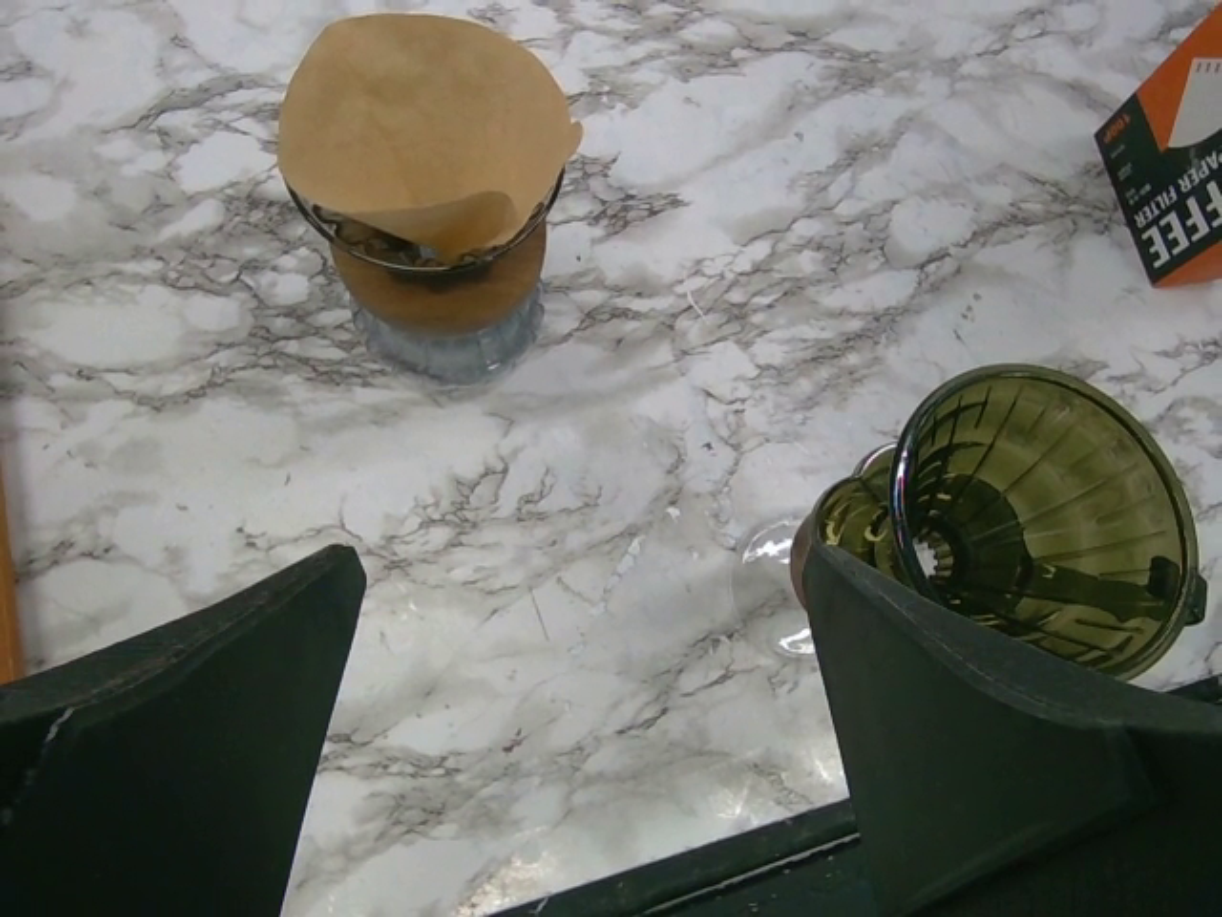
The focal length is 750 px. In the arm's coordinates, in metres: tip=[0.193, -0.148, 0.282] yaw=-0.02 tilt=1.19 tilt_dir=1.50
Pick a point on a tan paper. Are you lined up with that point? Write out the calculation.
Tan paper: at (426, 128)
Spot straight below the gripper: (534, 654)
Error right in the picture ≈ -0.058 m
Error up in the picture ≈ 0.204 m
Picture right, in the arm's axes = (cos(yaw), sin(yaw)) = (cos(-0.02), sin(-0.02)) = (1.000, -0.020)
Picture up, in the arm's axes = (-sin(yaw), cos(yaw)) = (0.020, 1.000)
Move = error right * picture right + error up * picture up = -0.058 * (1.000, -0.020) + 0.204 * (0.020, 1.000) = (-0.054, 0.205) m
Goal = tip + move = (0.193, -0.148) + (-0.054, 0.205) = (0.139, 0.057) m
Length of the move = sqrt((-0.054)^2 + 0.205^2) = 0.212 m
Lined up (within 0.02 m)? 0.212 >= 0.02, so no
